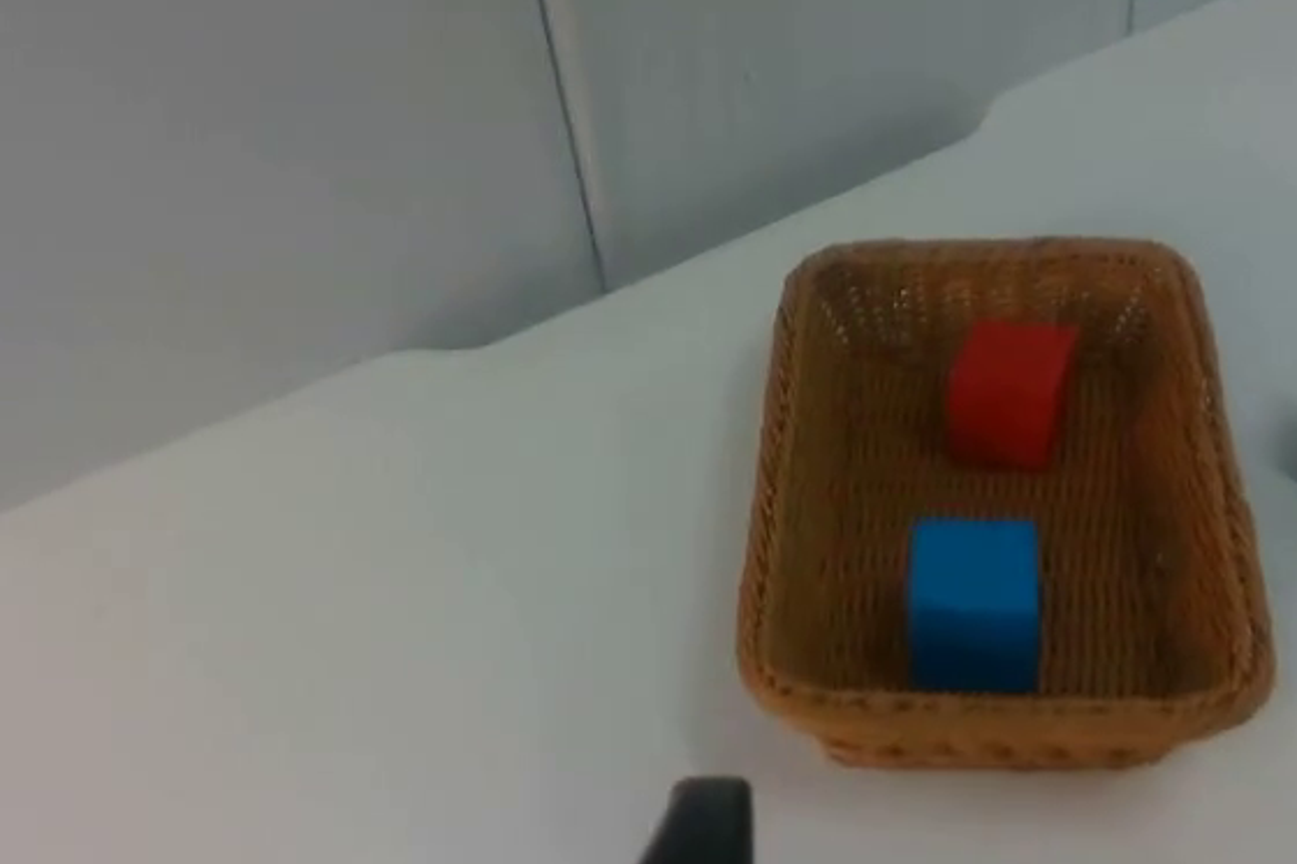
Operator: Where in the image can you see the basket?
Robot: (x=765, y=573)
